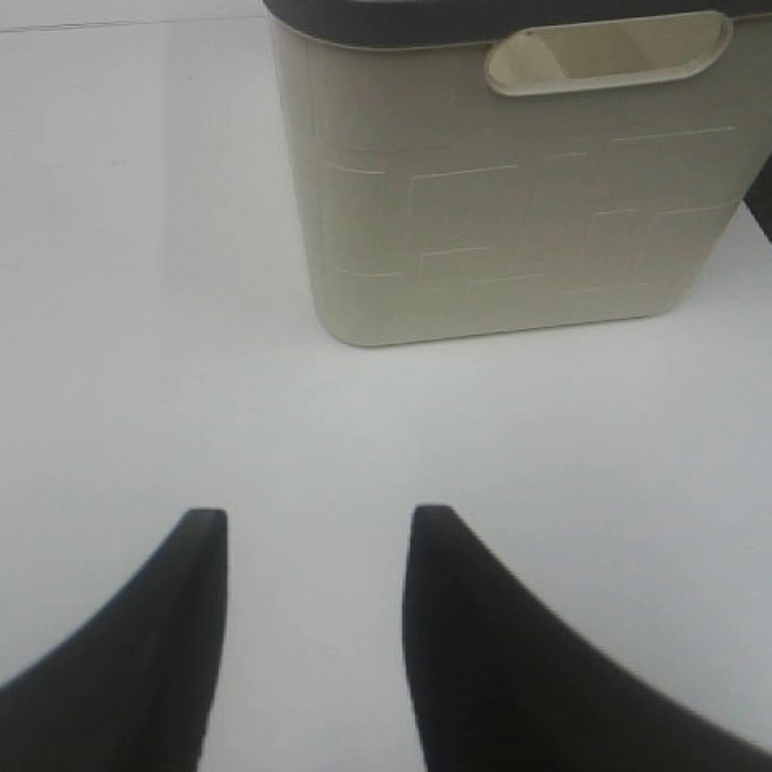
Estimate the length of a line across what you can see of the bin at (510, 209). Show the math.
Real span ≈ 20.5 cm
Opposite edges: (293, 173), (758, 173)
Span in pixels = 758 − 293 = 465 px
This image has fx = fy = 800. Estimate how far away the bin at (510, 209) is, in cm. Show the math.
Distance from the camera = focal length × real span / span in pixels = 800 × 20.5 / 465 = 35.3 cm
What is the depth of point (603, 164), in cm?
34.3
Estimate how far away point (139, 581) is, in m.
0.091
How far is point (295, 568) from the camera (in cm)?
36.9
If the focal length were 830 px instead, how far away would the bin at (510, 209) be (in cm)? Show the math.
Distance from the camera = focal length × real span / span in pixels = 830 × 20.5 / 465 = 36.6 cm
